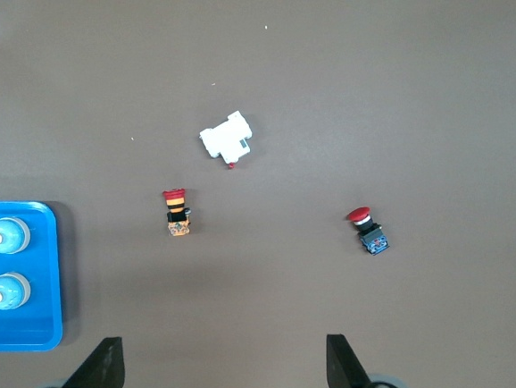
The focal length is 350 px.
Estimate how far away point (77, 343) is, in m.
0.631
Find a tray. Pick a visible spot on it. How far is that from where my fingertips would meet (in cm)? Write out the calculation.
Where the fingertips would meet: pixel (224, 341), depth ≈ 16.4 cm
Tray: pixel (28, 328), depth ≈ 62.5 cm
Ahead = object depth − fingertip depth = 62.5 − 16.4 = 46.1 cm
Right of the fingertips ≈ -39.0 cm
Down from the fingertips ≈ 14.6 cm
Total distance = √(ahead² + right² + down²) = √(46.1² + (-39.0)² + 14.6²) = 62.1 cm
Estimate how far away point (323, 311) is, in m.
0.621
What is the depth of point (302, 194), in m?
0.599
